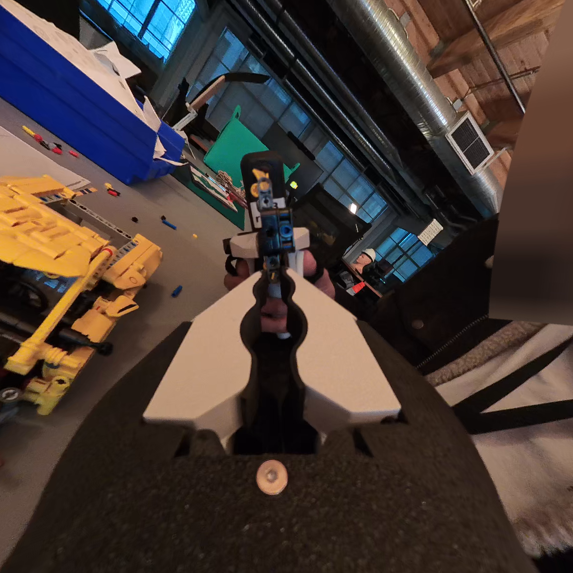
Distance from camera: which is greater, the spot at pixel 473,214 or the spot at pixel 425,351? The spot at pixel 473,214.
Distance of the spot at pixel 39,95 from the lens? Around 36.9 cm.
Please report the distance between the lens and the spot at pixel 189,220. Around 51.2 cm.
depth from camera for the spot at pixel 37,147 Around 33.0 cm.
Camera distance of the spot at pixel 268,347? Around 30.4 cm.
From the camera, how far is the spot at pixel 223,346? Around 8.3 cm.
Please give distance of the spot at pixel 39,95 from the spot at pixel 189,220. Around 25.7 cm.
